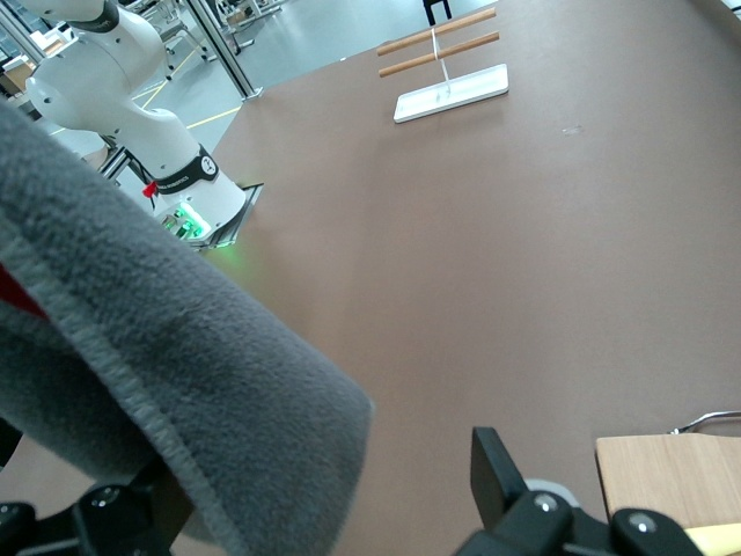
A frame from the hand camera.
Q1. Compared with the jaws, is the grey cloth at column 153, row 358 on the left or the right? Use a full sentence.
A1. The side of the gripper that the grey cloth at column 153, row 358 is on is the left.

